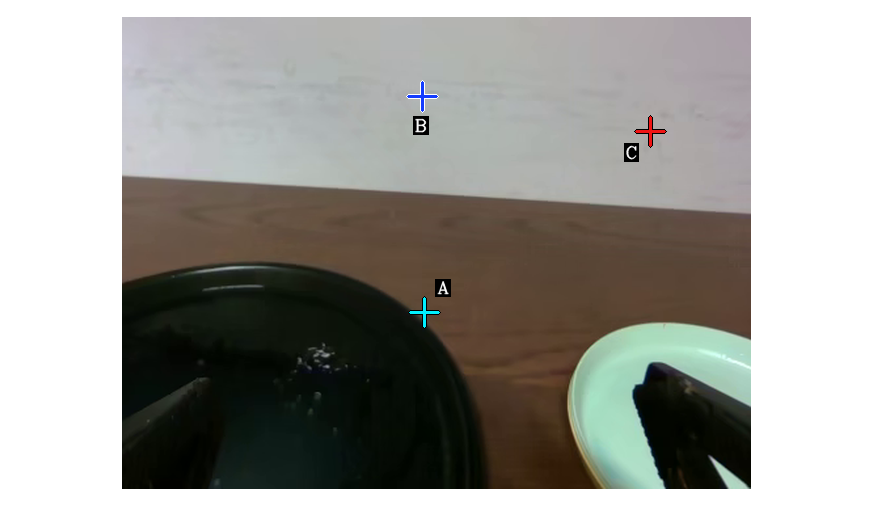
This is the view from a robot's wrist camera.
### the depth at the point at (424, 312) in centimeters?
38.7

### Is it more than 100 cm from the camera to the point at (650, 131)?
Nope.

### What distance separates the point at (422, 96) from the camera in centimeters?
54.8

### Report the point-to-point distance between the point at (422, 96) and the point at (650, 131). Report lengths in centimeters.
31.1

